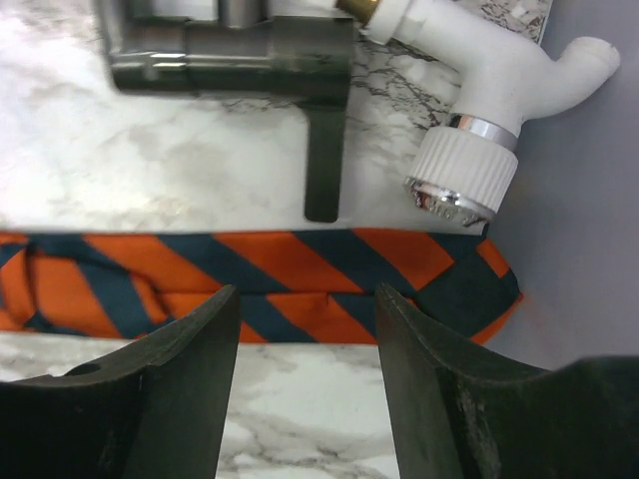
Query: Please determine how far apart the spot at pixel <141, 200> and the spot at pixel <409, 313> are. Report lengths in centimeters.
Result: 13.5 cm
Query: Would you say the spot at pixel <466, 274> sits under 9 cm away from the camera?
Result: no
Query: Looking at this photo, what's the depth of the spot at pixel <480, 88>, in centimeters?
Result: 14.4 cm
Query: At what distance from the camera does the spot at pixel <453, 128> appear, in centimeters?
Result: 14.5 cm
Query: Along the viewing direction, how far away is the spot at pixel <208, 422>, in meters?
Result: 0.105 m
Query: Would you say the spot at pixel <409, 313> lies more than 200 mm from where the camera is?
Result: no
